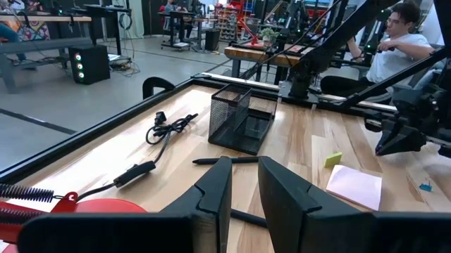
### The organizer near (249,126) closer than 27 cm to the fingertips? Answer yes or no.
No.

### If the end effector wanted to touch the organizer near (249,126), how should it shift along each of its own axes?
Right 4.0 cm, then down 12.1 cm, then forward 40.4 cm.

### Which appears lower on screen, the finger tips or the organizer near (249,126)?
The finger tips.

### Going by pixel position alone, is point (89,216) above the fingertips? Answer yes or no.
No.

